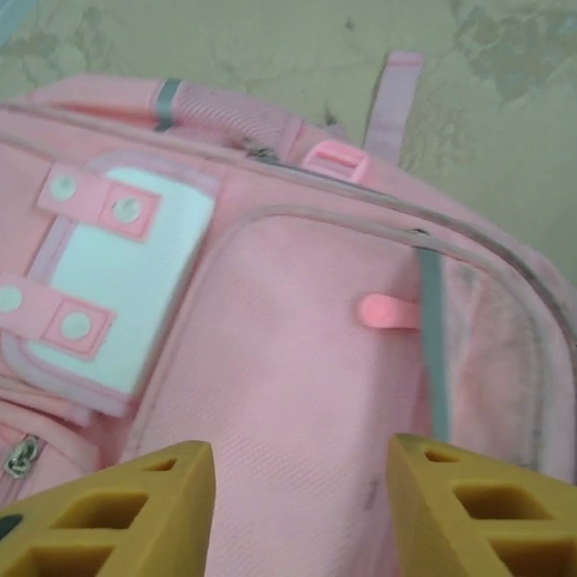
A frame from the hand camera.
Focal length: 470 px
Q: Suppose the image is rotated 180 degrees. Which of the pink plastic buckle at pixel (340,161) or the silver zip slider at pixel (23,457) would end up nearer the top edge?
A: The silver zip slider.
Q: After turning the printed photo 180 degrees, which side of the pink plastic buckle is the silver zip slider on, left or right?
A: Right.
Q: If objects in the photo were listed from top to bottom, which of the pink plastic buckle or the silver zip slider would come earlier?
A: The pink plastic buckle.
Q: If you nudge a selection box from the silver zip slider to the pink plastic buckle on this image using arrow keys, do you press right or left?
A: Right.
